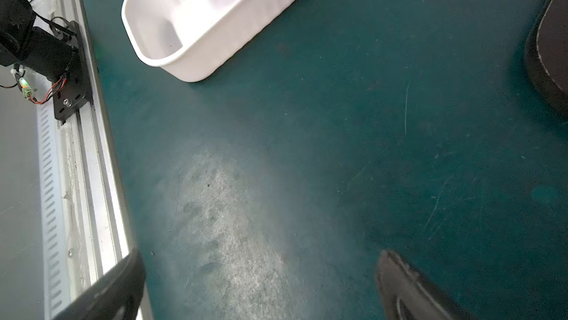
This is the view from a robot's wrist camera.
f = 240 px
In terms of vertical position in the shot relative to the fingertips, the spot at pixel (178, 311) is further down.
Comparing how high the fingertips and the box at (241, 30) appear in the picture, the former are lower.
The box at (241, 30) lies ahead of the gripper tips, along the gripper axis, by 24.1 centimetres.
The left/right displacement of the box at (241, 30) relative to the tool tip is 1.9 centimetres to the left.
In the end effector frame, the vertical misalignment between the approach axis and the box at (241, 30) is 5.8 centimetres up.
